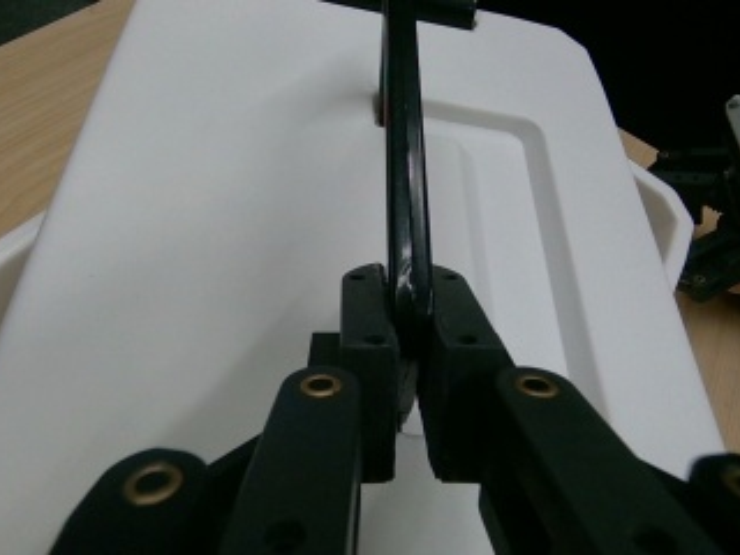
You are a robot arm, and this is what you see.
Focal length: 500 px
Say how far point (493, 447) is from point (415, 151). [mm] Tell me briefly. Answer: Roughly 56 millimeters in a straight line.
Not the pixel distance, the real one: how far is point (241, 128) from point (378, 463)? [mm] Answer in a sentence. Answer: That's roughly 136 millimeters.
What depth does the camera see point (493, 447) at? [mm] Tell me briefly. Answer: 75 millimeters or so.
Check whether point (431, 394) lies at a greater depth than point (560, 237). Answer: No.
